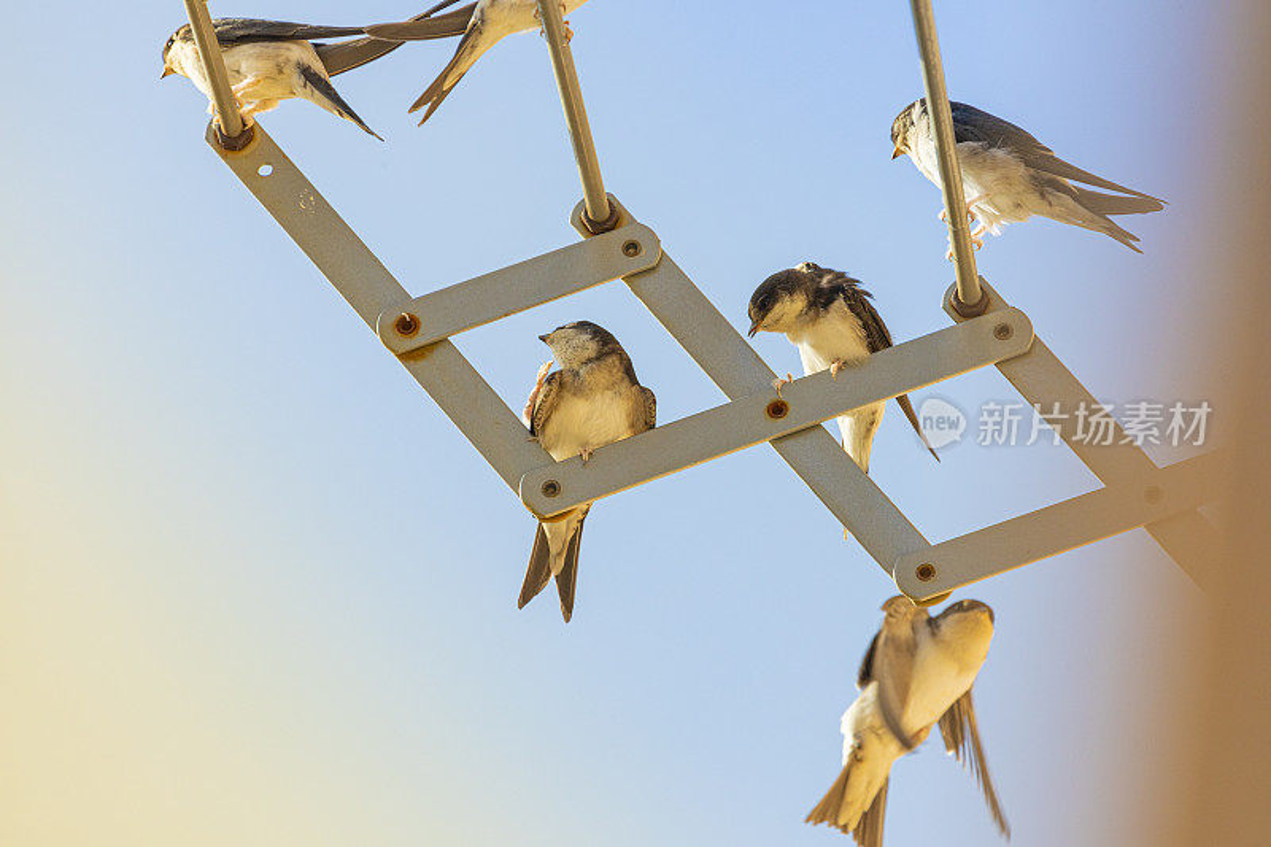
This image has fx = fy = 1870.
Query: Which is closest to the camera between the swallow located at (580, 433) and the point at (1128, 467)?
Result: the point at (1128, 467)
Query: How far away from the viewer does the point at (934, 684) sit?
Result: 78.0 centimetres
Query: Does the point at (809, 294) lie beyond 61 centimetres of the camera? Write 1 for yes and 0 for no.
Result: 1
